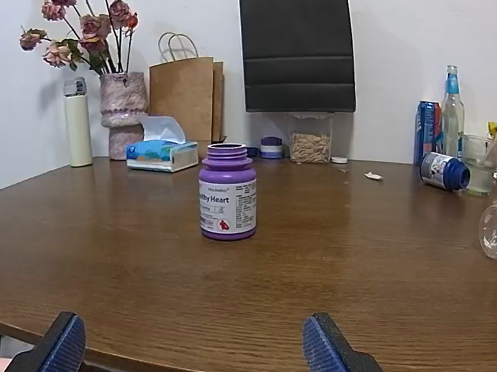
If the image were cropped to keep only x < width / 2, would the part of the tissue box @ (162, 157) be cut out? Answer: no
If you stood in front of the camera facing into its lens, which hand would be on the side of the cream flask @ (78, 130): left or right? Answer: right
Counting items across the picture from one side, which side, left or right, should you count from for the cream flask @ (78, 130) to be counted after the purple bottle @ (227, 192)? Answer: right
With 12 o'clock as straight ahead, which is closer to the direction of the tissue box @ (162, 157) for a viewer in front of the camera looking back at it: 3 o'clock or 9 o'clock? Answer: 3 o'clock
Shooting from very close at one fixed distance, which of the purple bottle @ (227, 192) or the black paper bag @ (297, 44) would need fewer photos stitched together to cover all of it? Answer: the purple bottle
